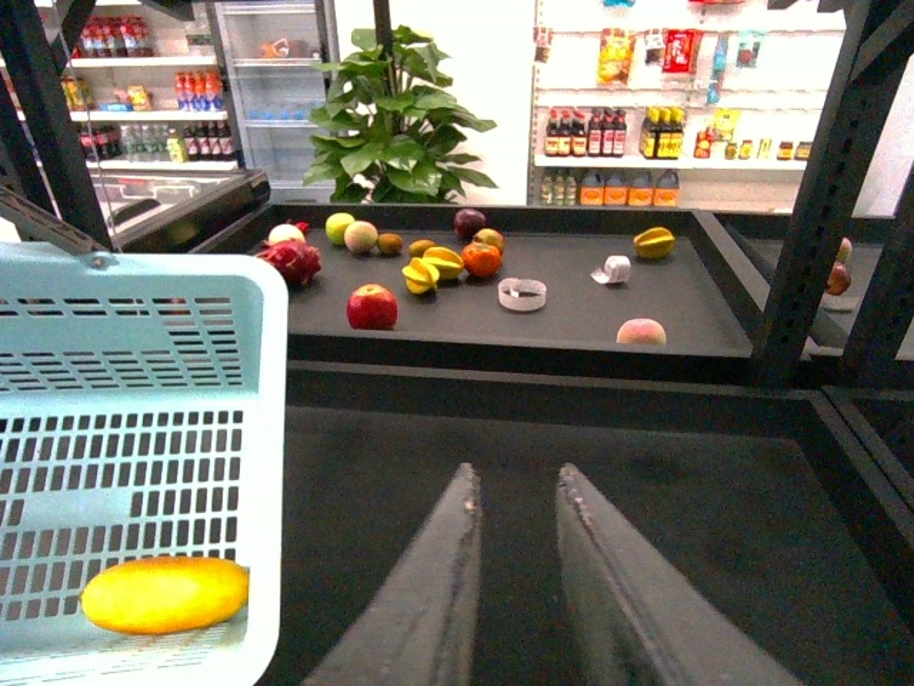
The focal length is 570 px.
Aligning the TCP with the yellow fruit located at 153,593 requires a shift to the left.
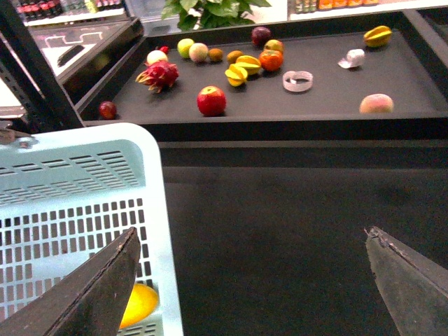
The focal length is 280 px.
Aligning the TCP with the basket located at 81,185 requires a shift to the left.
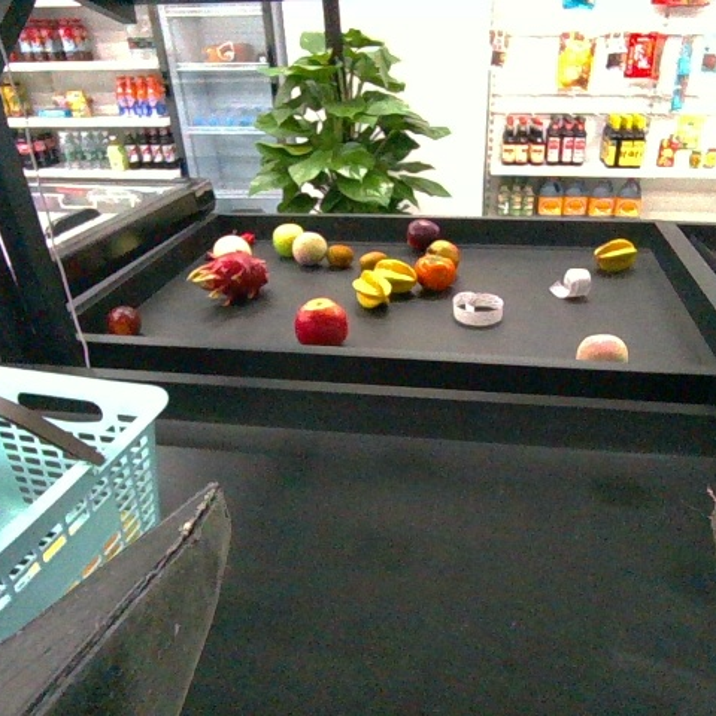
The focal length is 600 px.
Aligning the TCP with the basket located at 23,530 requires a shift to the left.
